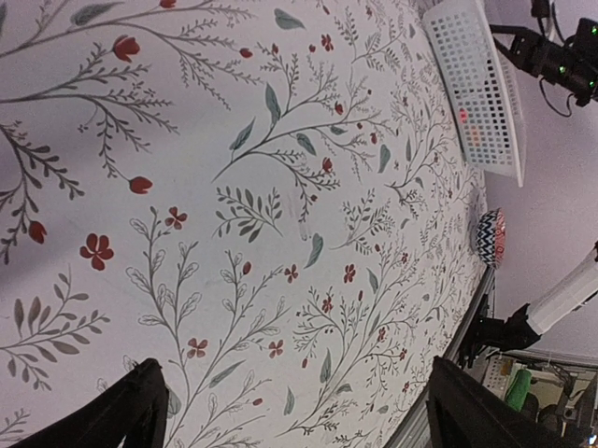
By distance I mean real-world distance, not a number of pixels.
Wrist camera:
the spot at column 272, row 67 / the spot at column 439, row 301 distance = 15.6in
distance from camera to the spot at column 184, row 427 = 6.2in
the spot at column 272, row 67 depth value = 8.0in
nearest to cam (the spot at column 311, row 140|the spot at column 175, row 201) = The spot at column 175, row 201
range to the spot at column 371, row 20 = 11.8in
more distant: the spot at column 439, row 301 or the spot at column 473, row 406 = The spot at column 439, row 301
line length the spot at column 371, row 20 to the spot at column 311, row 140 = 7.4in
